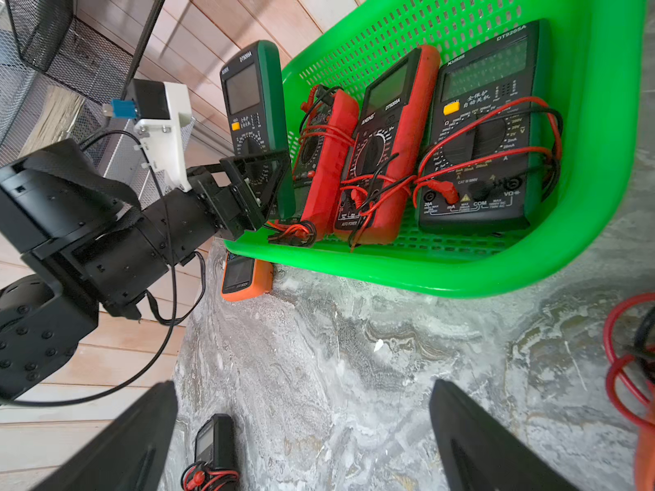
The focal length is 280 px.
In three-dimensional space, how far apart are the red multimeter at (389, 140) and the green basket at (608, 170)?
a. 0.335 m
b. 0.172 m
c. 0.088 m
b.
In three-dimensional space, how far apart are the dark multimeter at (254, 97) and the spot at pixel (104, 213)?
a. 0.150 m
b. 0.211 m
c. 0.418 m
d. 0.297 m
a.
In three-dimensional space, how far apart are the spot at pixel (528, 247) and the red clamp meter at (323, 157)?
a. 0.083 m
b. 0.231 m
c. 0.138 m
b.
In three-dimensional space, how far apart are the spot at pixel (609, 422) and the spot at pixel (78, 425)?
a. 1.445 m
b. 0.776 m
b.
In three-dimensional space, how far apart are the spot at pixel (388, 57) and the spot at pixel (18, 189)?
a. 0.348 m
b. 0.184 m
a.
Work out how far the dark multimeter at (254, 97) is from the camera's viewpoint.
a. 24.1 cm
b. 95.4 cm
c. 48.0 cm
a.
